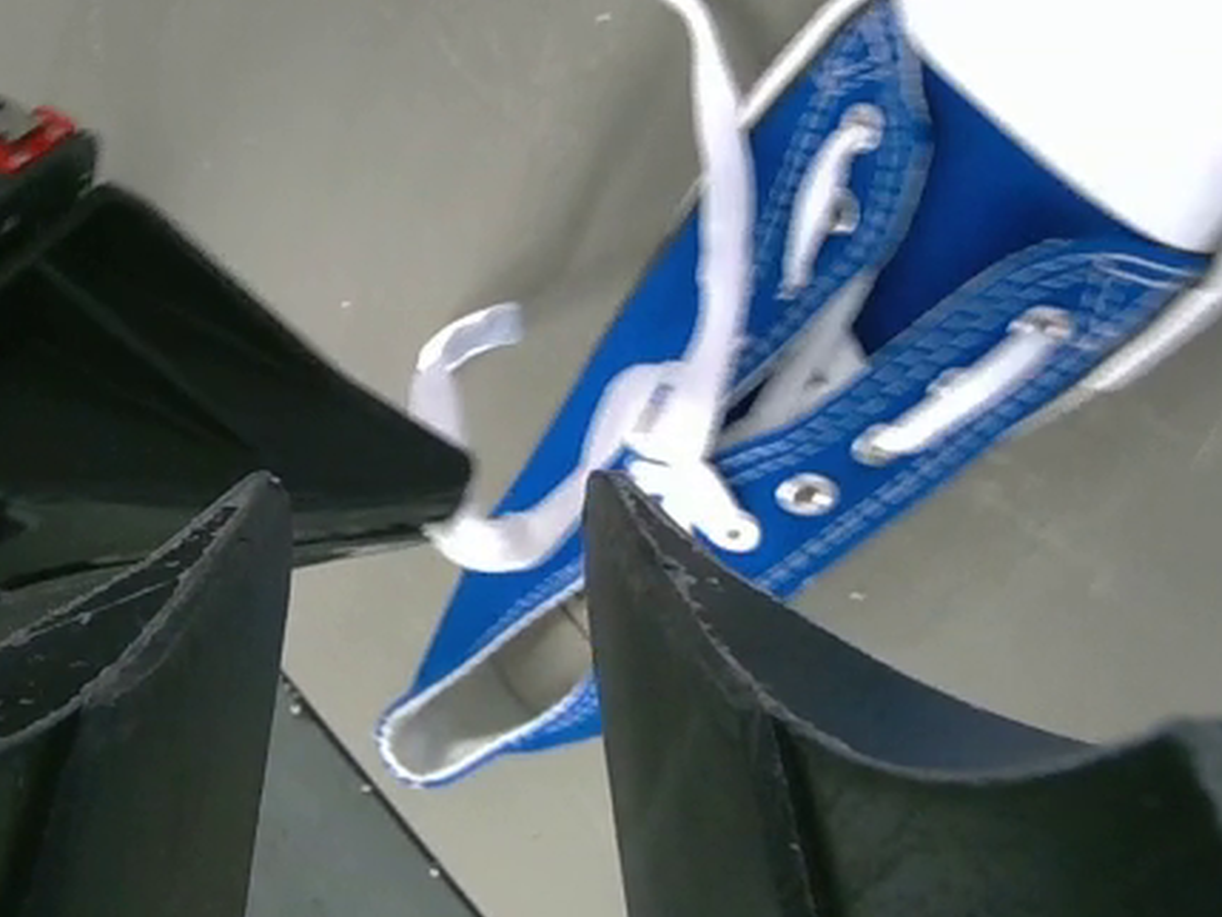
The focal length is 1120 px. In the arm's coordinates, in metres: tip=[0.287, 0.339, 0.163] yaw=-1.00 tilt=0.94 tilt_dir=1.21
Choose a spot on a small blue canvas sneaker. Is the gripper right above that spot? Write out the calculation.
Small blue canvas sneaker: at (1063, 121)
Where the gripper would land: (701, 400)
Error right in the image ~ 0.052 m
Error up in the image ~ 0.051 m
Image right, in the arm's axes = (cos(yaw), sin(yaw)) = (cos(-1.00), sin(-1.00)) = (0.540, -0.841)
Image up, in the arm's axes = (-sin(yaw), cos(yaw)) = (0.841, 0.540)
Move = error right * image right + error up * image up = 0.052 * (0.540, -0.841) + 0.051 * (0.841, 0.540) = (0.071, -0.016) m
New position = tip + move = (0.287, 0.339) + (0.071, -0.016) = (0.358, 0.323) m
Length of the move = sqrt(0.071**2 + (-0.016)**2) = 0.073 m
Lined up (within 0.02 m)? 0.073 >= 0.02, so no
